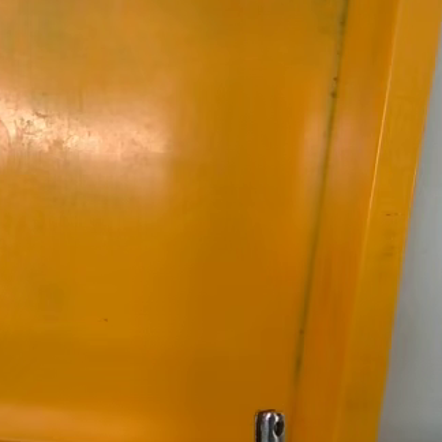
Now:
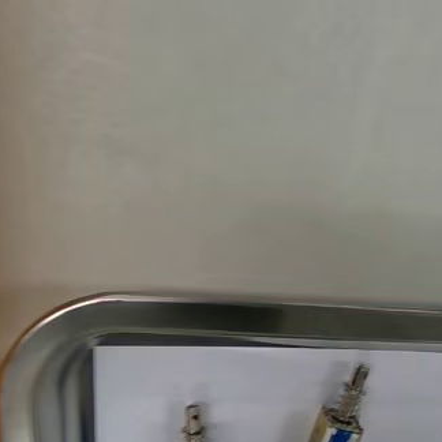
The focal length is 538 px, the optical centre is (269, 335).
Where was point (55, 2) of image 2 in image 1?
[430, 323]
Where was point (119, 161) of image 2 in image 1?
out of view
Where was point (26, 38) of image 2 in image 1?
[409, 343]
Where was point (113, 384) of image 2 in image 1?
out of view
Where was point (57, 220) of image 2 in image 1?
out of view
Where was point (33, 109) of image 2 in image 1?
[405, 383]
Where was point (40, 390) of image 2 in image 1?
out of view
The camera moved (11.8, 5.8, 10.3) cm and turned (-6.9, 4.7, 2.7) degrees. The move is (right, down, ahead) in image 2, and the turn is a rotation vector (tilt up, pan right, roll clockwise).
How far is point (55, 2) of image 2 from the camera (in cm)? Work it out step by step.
Match in image 1: (430, 323)
Lens distortion: too large to triangulate
Depth by eye ≈ 15.6 cm
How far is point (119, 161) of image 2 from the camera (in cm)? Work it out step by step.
Match in image 1: out of view, so can't triangulate
Depth by eye ≈ 17.4 cm
